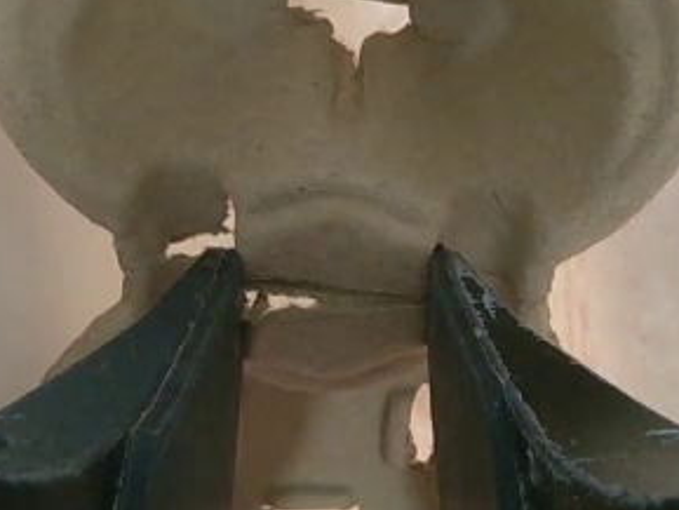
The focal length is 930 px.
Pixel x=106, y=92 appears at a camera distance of 14.1 centimetres.
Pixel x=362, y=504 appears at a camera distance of 15.8 centimetres.
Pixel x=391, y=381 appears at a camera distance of 15.3 centimetres.
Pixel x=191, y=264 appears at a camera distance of 14.3 centimetres.
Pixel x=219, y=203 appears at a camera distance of 14.5 centimetres.
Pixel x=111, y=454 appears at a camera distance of 6.9 centimetres.
